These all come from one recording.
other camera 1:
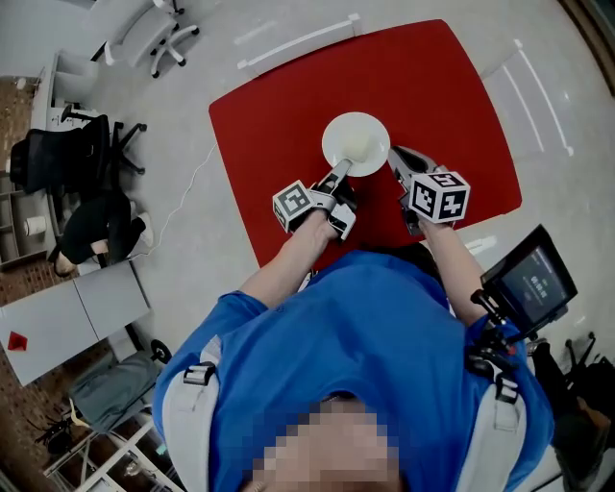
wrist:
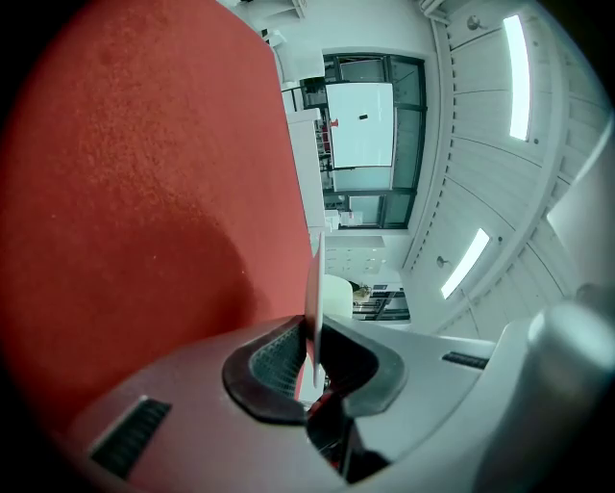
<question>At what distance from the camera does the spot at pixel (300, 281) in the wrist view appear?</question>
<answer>approximately 1.4 ft</answer>
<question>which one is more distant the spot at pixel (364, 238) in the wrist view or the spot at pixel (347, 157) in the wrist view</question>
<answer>the spot at pixel (364, 238) in the wrist view</answer>
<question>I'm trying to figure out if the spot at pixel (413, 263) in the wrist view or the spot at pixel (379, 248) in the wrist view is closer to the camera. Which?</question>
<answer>the spot at pixel (379, 248) in the wrist view</answer>
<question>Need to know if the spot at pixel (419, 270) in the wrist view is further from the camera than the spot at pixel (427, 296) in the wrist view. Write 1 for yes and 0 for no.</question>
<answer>1</answer>
